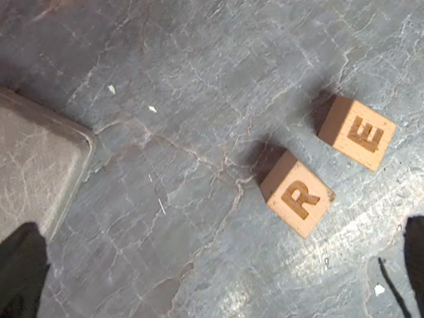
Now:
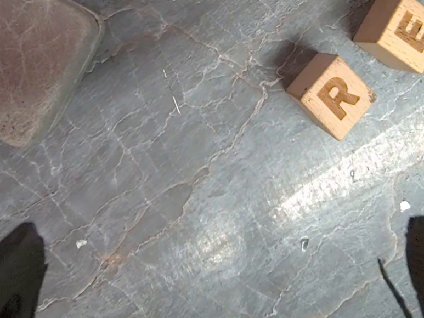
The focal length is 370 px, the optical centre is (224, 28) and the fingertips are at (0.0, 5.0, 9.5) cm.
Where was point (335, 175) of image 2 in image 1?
[311, 264]
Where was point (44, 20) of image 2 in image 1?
[41, 151]
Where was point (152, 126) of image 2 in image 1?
[141, 227]
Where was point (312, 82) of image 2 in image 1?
[276, 186]
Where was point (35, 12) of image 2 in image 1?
[34, 145]
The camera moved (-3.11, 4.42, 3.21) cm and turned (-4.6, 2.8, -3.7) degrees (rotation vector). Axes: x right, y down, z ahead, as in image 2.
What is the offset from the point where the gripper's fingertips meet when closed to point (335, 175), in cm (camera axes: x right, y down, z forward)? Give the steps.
Match in image 1: (311, 264)
Lens distortion: small
Corrected for the turn = (311, 264) rotated by (4.6, -2.8, 3.7) degrees = (275, 226)
Parallax in x = 275 - 335 = -60 px
Pixels from centre = 275 - 224 = 51 px
Depth = (focal length × move right - pixels from centre × move ahead) / parallax = (370 × (-3.11) - 51 × 3.21) / (-60) = (-1150.7 - 163.71) / (-60) = -1314.41 / (-60) = 21.9 cm
Right of the camera ≈ 6.6 cm
Down from the camera ≈ 8.1 cm
From the fingertips = (right, down, depth) - fingertips = (6.6, 8.1, 21.9) - (0.0, 5.0, 9.5) = (6.6, 3.1, 12.4) cm
If I closed now, would that point be between the fingertips? no
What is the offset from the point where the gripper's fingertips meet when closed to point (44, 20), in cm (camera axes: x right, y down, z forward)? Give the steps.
Match in image 1: (41, 151)
Lens distortion: small, but non-square pixels can throw off triangulation
Estimated depth ≈ 17.3 cm
Right of the camera = (x - centre x) × depth / focal length = (44 - 224) × 17.3 / 370 = -8.4 cm
Down from the camera = (y - centre y) × depth / focal length = (20 - 28) × 17.3 / 370 = -0.4 cm
From the fingertips = (right, down, depth) - fingertips = (-8.4, -0.4, 17.3) - (0.0, 5.0, 9.5) = (-8.4, -5.4, 7.8) cm
If I closed now, would that point be between the fingertips? no
